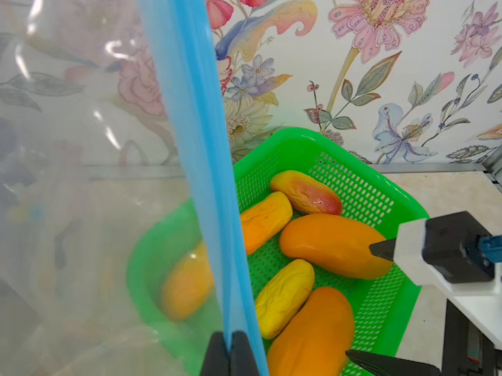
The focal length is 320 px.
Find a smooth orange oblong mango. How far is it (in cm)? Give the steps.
Location: (325, 240)
Opposite edges: (329, 270), (347, 218)
Apparent size = √((347 - 329)² + (270 - 218)²) = 55 px
Real size ≈ 7.3 cm
Depth = focal length × real size / apparent size = 320 × 7.3 / 55 = 42.5 cm
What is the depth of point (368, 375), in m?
0.30
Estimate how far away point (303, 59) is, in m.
0.47
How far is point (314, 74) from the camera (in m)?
0.49
